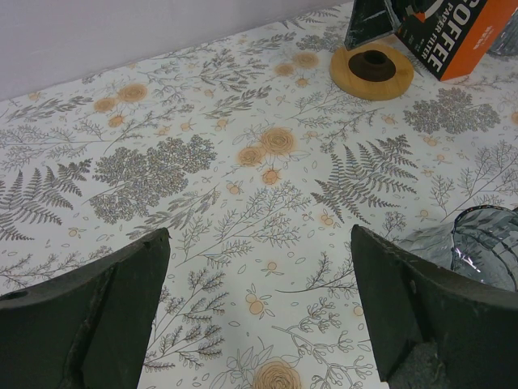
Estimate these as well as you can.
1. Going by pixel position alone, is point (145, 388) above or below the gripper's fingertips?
Below.
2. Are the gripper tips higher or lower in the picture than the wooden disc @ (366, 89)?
Lower.
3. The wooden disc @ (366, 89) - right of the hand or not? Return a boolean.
True
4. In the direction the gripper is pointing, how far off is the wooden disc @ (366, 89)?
About 0.310 m.
